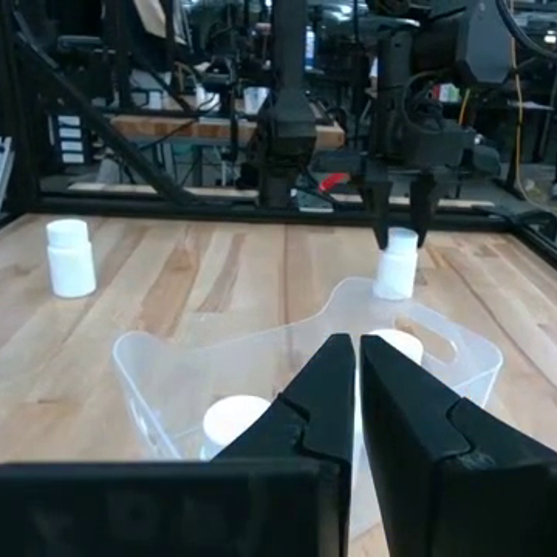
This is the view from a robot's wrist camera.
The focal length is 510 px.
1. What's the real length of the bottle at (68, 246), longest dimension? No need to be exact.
~8 centimetres.
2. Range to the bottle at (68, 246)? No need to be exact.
~48 centimetres.
